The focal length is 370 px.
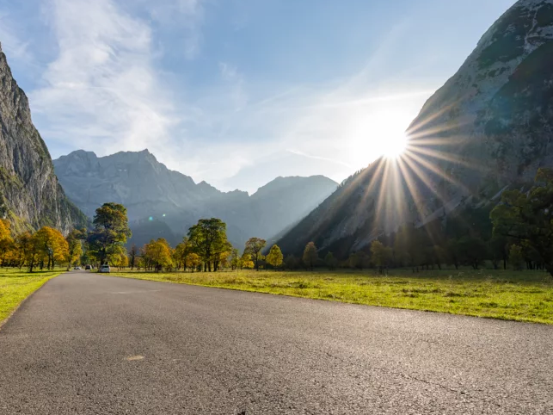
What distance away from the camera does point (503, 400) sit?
561 cm

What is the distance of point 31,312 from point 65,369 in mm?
10086

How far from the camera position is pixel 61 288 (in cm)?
2966

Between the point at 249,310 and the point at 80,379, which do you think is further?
the point at 249,310

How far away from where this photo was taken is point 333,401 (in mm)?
5476

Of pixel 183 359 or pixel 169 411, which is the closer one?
pixel 169 411

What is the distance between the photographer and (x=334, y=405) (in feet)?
17.5

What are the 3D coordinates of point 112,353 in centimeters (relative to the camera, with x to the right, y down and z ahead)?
(-386, 338, 828)

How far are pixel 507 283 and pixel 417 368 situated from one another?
33.1 meters

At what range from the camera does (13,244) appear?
70.1 m

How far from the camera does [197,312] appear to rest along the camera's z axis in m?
14.9

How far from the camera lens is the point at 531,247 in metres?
49.4

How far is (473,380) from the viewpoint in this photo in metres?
6.50

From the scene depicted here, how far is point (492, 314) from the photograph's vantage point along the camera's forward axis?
1434cm

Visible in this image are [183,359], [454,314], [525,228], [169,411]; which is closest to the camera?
[169,411]

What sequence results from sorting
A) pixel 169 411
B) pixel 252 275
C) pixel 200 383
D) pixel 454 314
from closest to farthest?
pixel 169 411, pixel 200 383, pixel 454 314, pixel 252 275

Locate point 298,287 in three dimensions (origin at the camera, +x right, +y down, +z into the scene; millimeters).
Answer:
(1528, 6555, 30815)

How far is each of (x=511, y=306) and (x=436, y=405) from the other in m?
14.5

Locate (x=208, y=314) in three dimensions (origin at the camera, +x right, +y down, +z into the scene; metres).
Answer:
(-2.74, 4.15, 14.17)

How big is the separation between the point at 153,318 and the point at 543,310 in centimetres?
1517

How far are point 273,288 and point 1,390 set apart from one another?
80.8 ft

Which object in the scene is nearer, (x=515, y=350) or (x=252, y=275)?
(x=515, y=350)

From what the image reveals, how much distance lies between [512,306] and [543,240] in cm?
3639
